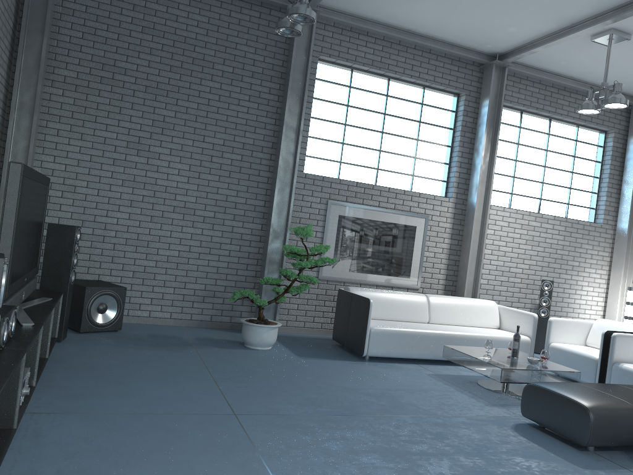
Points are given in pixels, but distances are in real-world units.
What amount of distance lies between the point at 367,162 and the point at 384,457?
15.7 feet

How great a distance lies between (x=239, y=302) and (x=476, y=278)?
10.7 ft

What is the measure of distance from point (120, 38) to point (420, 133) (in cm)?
401

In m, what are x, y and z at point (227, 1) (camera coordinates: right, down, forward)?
(-1.05, -2.76, 6.43)

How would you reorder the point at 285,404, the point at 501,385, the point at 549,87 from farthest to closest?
the point at 549,87 → the point at 501,385 → the point at 285,404

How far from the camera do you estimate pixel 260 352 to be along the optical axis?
218 inches

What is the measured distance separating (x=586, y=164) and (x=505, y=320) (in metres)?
3.39

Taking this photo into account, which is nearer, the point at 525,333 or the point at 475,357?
the point at 475,357

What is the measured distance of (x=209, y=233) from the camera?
647cm

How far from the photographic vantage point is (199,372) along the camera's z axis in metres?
4.50

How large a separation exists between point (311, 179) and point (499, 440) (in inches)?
157

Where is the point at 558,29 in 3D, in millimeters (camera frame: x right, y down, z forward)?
(2833, -2435, 6418)

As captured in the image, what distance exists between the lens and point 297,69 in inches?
257

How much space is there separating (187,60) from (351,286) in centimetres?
323

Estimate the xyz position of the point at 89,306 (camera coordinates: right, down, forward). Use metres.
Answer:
(-2.22, 0.67, 5.35)

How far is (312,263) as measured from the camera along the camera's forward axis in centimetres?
555

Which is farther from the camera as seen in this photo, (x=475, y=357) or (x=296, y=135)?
(x=296, y=135)

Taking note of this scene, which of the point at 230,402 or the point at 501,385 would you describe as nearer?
the point at 230,402

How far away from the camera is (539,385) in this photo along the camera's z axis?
4.13 m

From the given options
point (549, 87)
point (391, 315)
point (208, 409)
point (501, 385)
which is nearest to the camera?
point (208, 409)

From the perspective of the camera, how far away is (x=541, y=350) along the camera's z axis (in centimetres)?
768

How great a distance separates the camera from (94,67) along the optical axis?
5961 mm

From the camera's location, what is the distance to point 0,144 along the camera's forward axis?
18.4 ft
